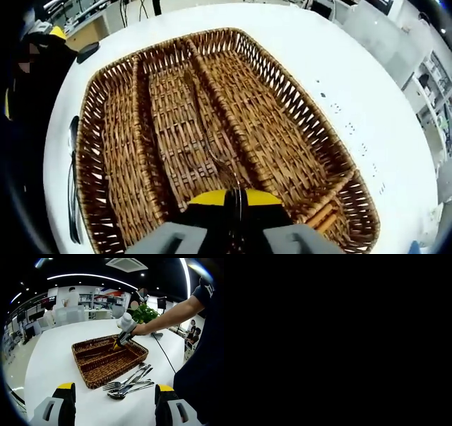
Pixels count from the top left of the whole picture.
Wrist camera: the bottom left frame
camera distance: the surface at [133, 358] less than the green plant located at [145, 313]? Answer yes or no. Yes
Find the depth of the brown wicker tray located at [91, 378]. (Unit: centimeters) 25cm
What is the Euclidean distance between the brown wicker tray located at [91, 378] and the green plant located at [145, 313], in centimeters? 71cm
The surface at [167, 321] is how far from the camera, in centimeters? 24cm
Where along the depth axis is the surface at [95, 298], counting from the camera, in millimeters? 3754mm
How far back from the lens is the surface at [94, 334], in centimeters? 59cm
